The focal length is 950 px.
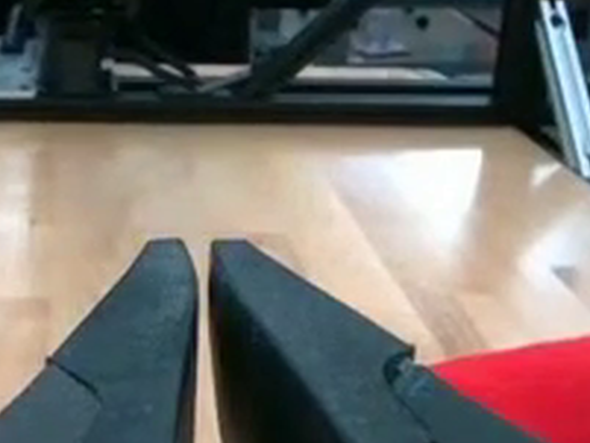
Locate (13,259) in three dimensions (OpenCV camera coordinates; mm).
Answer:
(-161, 22, 529)

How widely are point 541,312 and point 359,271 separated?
0.097 meters

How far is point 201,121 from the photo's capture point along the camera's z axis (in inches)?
30.46

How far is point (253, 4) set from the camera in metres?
1.057

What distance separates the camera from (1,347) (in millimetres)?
449

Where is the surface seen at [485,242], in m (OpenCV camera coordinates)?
(0.112, 0.011, 0.615)

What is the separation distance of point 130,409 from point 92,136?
67.9 cm

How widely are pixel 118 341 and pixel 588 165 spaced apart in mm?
704

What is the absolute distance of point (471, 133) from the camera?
2.650 feet

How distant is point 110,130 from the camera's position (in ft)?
2.436

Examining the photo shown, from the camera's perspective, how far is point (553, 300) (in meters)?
0.554

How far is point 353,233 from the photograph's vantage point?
0.609 metres

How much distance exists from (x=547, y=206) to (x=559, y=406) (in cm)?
29.3

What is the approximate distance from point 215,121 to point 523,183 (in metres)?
0.237

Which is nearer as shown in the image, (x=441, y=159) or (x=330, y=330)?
(x=330, y=330)

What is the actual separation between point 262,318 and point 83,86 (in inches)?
27.18

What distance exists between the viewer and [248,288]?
9.4 cm

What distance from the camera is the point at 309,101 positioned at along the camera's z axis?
793mm

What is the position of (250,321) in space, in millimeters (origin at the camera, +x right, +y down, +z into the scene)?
(-4, 9, 90)
